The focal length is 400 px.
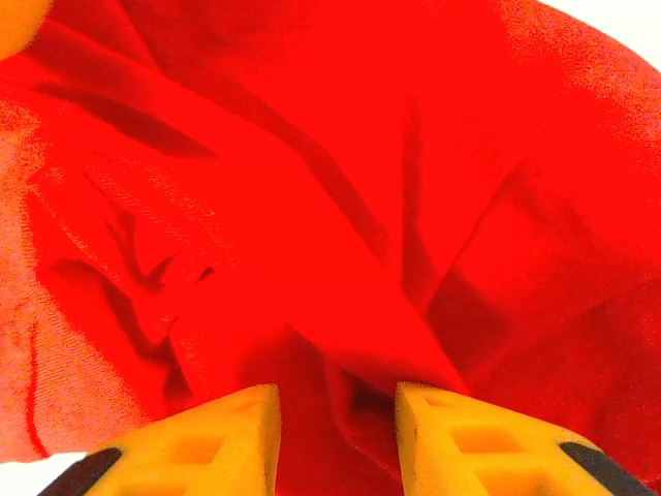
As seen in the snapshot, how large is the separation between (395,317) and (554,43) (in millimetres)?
95

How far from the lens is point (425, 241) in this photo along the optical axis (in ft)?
0.372

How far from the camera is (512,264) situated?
11.6 cm

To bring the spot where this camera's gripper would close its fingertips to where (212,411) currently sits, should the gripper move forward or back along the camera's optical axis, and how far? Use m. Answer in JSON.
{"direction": "back", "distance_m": 0.017}

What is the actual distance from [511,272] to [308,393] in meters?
0.066

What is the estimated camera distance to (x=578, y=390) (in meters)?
0.116

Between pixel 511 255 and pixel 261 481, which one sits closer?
pixel 261 481

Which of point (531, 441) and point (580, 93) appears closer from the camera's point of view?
point (531, 441)

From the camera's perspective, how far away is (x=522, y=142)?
11.8cm

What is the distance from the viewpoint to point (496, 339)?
11.5 centimetres

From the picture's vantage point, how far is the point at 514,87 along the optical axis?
119 mm

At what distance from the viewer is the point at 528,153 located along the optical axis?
4.66 inches

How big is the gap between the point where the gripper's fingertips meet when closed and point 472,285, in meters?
0.051

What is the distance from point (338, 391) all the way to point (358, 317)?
0.067 ft

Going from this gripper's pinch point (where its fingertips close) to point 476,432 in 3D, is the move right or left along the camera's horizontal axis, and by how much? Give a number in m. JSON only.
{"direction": "right", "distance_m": 0.024}

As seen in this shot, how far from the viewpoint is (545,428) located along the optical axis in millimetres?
68

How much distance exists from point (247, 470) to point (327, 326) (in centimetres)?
4.0

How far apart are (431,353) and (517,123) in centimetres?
7.3

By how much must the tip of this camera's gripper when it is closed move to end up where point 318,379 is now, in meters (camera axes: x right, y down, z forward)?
(-0.005, -0.001, 0.013)

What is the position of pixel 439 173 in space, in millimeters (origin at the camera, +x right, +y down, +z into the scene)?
(30, -21, 115)

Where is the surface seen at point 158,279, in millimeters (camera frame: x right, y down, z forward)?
(-45, 8, 104)

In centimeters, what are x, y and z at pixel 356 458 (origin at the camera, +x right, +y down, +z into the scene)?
(0.6, 5.6, 10.6)

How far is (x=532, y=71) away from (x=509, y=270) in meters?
0.060

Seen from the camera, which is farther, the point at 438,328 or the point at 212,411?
the point at 438,328

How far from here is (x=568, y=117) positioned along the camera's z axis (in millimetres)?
119
